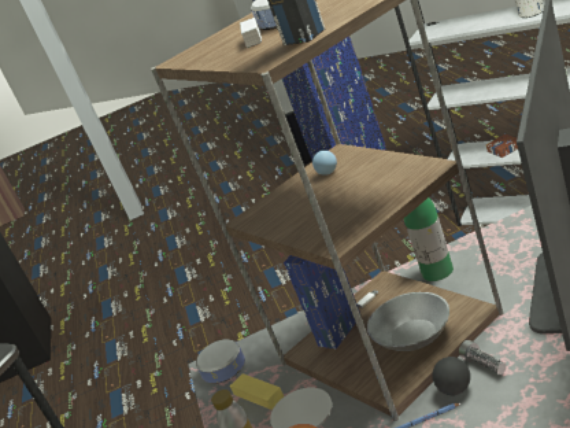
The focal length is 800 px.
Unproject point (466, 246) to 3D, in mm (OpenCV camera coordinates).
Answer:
(347, 62, 1536)

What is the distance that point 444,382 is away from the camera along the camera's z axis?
1181 mm

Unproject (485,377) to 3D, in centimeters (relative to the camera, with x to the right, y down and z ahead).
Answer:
(30.4, 24.8, 121.8)

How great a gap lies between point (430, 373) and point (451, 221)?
5.532 feet

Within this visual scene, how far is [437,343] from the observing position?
1297 millimetres

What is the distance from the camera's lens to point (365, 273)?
2.778 meters

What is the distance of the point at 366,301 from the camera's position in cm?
145.2

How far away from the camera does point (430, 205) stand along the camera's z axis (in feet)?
4.652

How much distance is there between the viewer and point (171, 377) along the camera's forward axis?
2.646 meters

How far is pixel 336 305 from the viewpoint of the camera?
1.372 meters

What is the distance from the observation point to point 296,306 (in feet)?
9.024

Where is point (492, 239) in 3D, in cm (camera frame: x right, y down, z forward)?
(39.5, 4.8, 152.5)

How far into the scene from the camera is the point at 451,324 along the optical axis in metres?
1.326
